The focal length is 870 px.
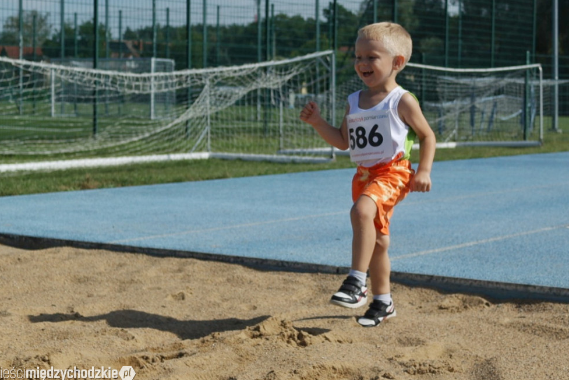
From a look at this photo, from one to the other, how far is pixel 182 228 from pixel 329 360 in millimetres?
3612

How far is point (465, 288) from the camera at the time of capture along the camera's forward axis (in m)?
4.70

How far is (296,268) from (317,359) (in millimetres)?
1918

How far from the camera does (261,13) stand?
1848cm

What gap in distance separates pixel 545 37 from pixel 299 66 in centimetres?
2814

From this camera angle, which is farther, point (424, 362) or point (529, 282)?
point (529, 282)

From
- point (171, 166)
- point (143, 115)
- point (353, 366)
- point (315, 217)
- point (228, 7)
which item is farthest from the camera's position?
point (143, 115)

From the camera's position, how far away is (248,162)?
13.8m

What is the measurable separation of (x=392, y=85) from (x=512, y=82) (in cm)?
1890

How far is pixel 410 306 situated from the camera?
444cm

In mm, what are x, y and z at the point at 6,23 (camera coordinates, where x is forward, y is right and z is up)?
(15397, -4913, 2945)

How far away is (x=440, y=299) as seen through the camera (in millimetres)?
4554

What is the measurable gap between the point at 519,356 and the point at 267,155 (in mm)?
11025

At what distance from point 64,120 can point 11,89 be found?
190 centimetres

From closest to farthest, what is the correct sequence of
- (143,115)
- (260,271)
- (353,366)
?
(353,366) → (260,271) → (143,115)

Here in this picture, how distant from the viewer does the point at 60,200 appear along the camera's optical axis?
28.4 ft

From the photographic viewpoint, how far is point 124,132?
17631 millimetres

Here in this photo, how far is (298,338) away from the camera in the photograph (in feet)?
12.1

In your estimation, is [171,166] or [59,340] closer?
[59,340]

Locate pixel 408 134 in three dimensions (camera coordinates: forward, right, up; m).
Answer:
(4.18, 0.59, 0.26)

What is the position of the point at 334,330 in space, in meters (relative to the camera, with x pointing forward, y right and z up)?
(3.88, 0.22, -0.62)

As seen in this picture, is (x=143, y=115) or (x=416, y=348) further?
(x=143, y=115)

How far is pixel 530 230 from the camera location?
669cm
